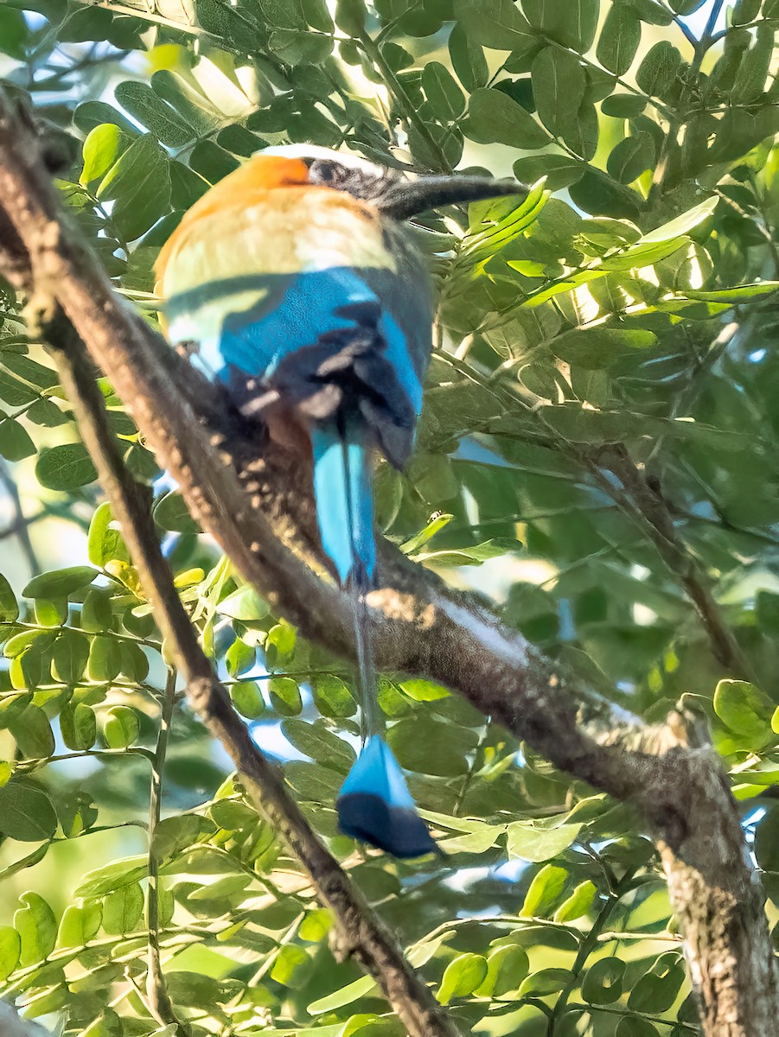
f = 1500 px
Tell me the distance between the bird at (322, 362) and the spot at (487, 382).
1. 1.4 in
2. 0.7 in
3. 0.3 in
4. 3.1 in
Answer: 4
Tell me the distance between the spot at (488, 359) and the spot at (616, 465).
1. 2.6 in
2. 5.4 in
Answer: 1
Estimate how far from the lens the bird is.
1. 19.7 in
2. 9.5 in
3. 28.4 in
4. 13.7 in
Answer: 1
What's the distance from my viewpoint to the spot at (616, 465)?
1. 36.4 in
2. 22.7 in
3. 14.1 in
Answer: 2
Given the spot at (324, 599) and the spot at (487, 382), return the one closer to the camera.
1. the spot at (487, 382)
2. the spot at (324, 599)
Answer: 2
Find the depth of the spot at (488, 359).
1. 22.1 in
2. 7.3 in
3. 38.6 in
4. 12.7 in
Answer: 1
